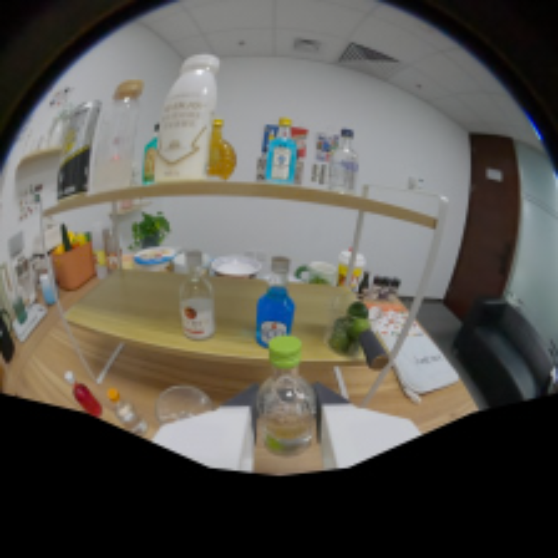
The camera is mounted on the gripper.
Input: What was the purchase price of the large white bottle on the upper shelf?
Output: The photo cannot show this.
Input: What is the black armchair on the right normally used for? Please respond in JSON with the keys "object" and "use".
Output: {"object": "black armchair", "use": "sitting"}
Input: When you look at this photo, can you tell me which of the two, the red label located at (195, 305) or the yellow bottle located at (220, 153), is positioned farther away from the camera that took it?
Output: The yellow bottle
Input: How far would I have to move to get from the blue bottle located at (280, 155) to the dark green bottle located at (354, 330) in a straight line in cm? Roughly is fine. Say it as you would aloud.
Output: Twenty-two centimetres
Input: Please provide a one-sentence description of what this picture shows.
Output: The picture shows a wide-angle view of an indoor room in which a two-tier shelf holding assorted bottles stands on a wooden table, with a gripper in the foreground.
Input: How far back from the lens is the blue bottle located at (280, 155) in cm? Roughly is fine. Say it as you would aloud.
Output: Twenty-four centimetres
